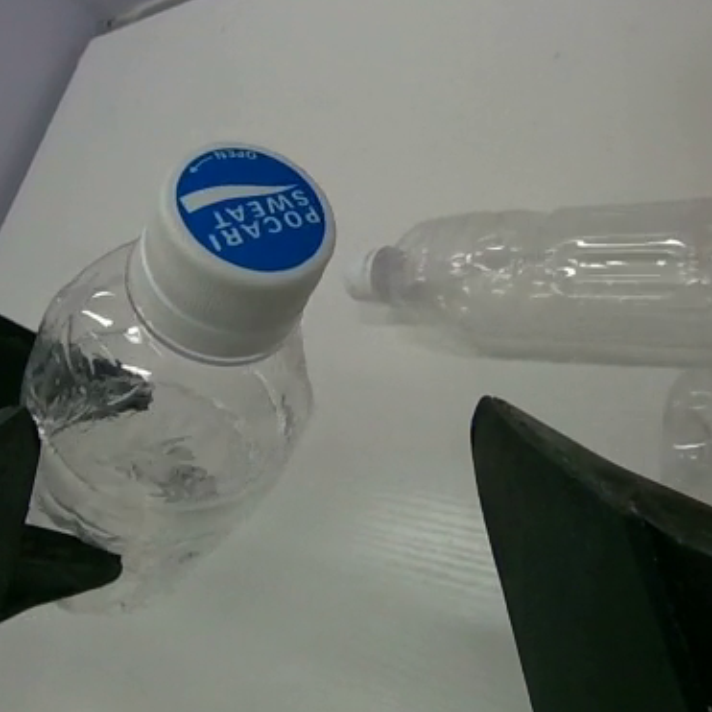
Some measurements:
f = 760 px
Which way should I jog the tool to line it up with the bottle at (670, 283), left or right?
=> Right
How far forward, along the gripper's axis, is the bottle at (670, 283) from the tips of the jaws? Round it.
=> 0.16 meters
